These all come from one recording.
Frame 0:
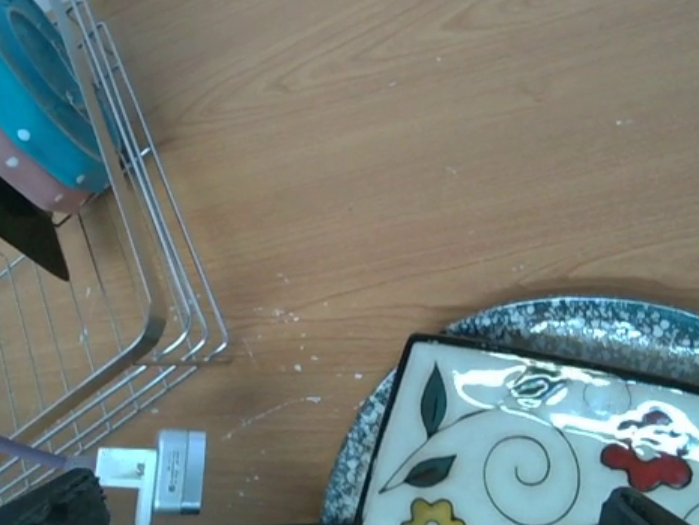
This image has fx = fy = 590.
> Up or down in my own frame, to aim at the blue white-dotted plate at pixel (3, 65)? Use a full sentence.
For the fingers to point right at the blue white-dotted plate at pixel (3, 65), the wrist-cam view says move up.
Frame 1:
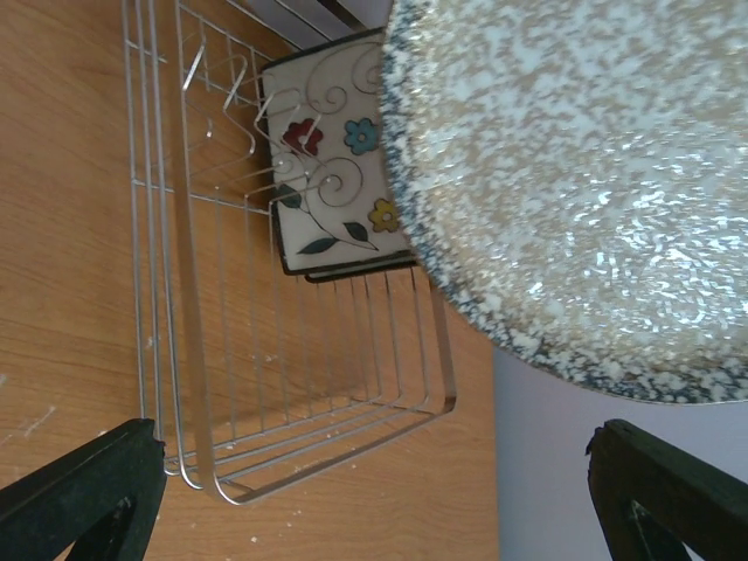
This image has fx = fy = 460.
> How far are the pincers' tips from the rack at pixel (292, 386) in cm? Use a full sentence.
The rack at pixel (292, 386) sits 36.5 centimetres from the gripper's fingertips.
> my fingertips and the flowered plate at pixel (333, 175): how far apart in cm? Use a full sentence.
From the fingertips, the distance to the flowered plate at pixel (333, 175) comes to 35.3 centimetres.
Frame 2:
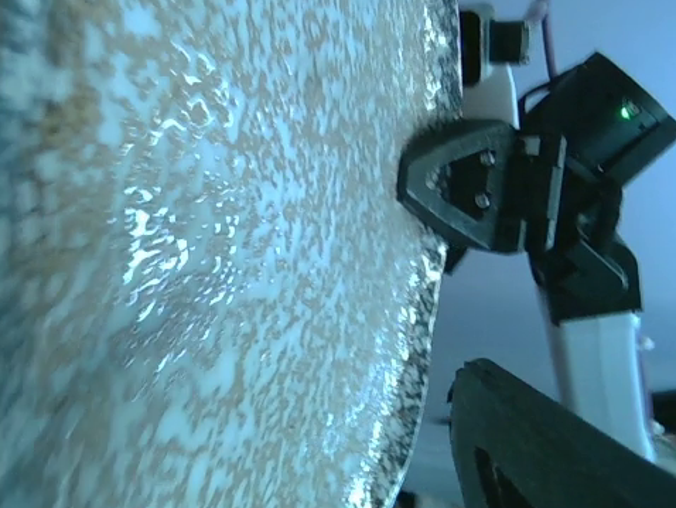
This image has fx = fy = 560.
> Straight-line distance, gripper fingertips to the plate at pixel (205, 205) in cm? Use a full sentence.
The distance separating the plate at pixel (205, 205) from the fingertips is 3.7 centimetres.
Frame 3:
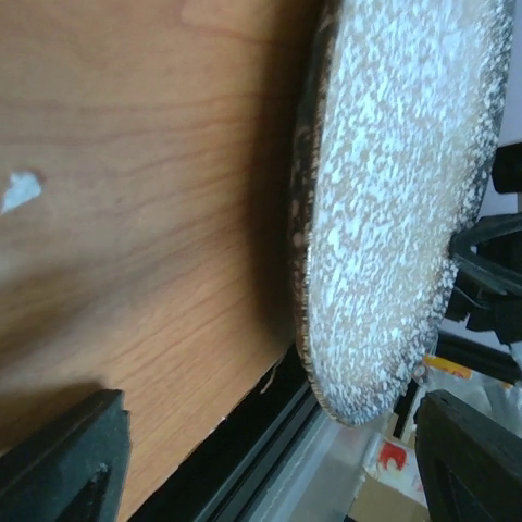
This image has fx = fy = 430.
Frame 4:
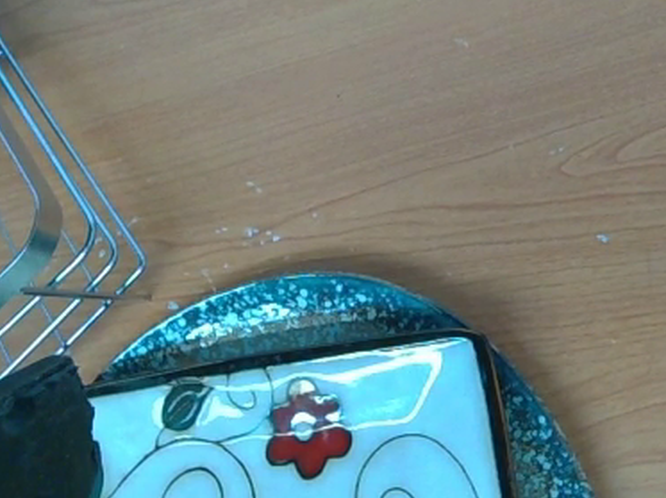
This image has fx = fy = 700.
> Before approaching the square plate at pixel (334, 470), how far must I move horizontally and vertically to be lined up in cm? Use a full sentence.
The planar move that aligns the end effector with the square plate at pixel (334, 470) is 4.0 centimetres left and 17.3 centimetres down.
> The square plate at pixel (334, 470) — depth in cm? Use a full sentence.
From the look of it, the square plate at pixel (334, 470) is 28.8 centimetres from the camera.
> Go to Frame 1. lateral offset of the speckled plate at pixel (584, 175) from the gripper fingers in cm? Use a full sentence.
Measured sideways from the fingers, the position of the speckled plate at pixel (584, 175) is 9.7 centimetres right.
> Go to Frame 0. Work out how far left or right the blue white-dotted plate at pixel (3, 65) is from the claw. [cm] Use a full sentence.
To be in line with the blue white-dotted plate at pixel (3, 65), the fingertips should slide 21.9 centimetres left.
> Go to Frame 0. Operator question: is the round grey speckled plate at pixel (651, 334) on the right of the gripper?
yes
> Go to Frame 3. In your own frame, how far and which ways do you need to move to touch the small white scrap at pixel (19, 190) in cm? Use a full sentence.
Using the gripper's own axes, the move from the fingertips to the small white scrap at pixel (19, 190) is 4.0 centimetres left, 5.4 centimetres up and 0.8 centimetres back.
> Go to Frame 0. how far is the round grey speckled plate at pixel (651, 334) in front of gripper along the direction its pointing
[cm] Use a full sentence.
For the fingertips to be even with the round grey speckled plate at pixel (651, 334), the arm must advance 18.4 centimetres.
